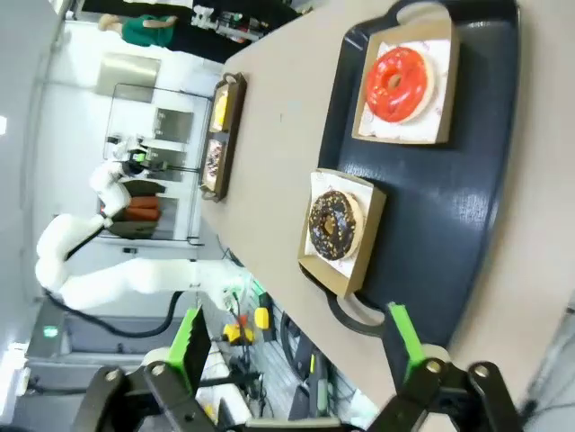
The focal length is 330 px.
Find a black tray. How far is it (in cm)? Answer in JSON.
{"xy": [442, 188], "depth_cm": 31.4}
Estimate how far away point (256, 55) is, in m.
0.84
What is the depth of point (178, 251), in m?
4.42
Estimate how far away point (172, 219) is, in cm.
431.2
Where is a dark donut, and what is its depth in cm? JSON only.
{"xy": [332, 211], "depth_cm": 41.9}
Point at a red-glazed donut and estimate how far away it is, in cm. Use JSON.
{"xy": [400, 85], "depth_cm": 32.4}
